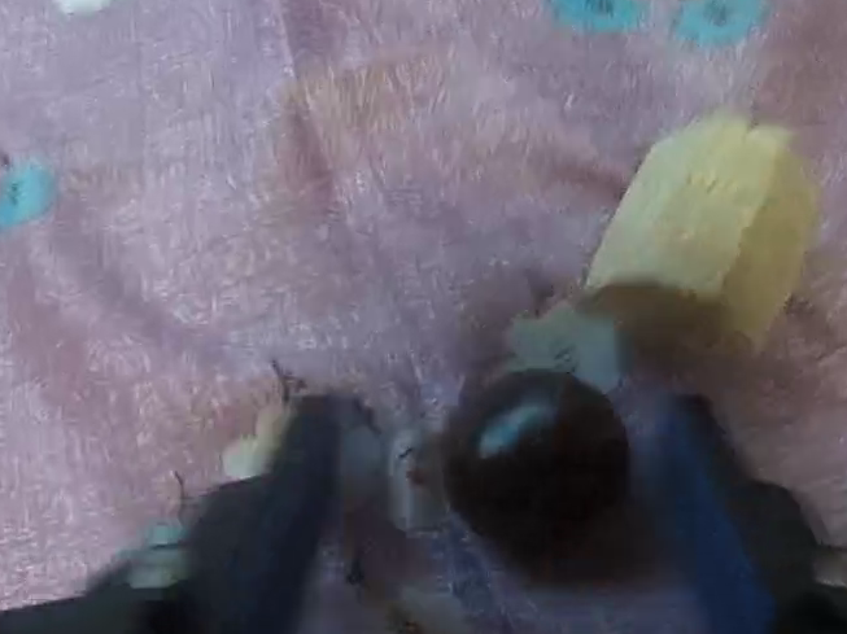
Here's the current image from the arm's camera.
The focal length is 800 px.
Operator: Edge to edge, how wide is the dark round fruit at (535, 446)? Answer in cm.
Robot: Around 2.7 cm across.
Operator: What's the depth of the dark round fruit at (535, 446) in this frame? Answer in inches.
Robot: About 4.2 in.
